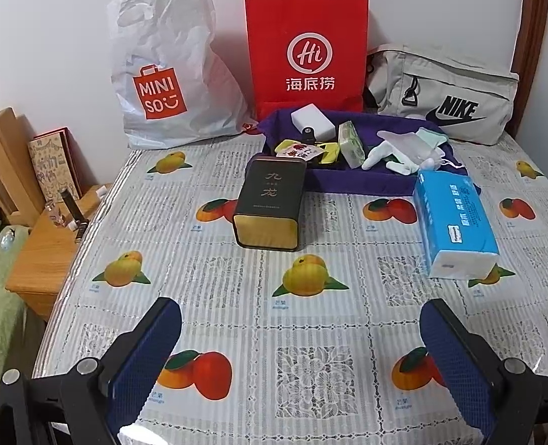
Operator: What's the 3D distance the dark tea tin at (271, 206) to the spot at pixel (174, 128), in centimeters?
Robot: Around 29.7 centimeters.
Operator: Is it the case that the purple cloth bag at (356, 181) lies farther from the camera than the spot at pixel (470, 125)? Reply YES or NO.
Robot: NO.
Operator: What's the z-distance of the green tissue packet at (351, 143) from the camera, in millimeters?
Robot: Around 474 millimeters.
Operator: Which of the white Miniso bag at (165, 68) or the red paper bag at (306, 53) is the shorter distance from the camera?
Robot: The white Miniso bag.
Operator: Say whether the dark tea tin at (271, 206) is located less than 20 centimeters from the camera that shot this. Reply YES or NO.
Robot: NO.
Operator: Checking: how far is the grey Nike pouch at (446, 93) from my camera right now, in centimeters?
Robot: Around 51.4 centimeters.
